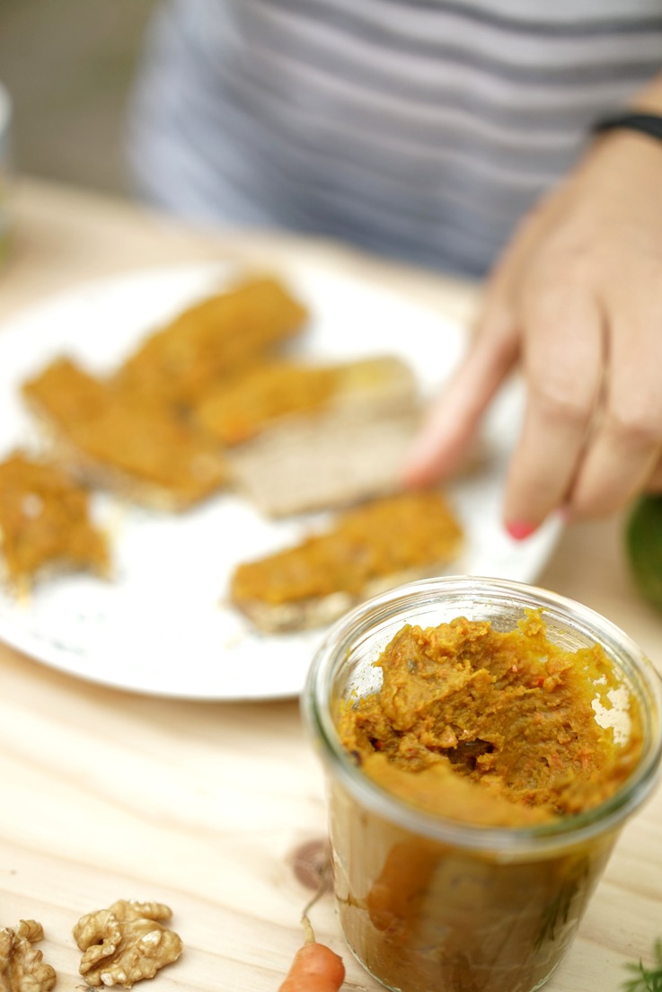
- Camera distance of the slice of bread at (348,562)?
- Close to 56.8 centimetres.
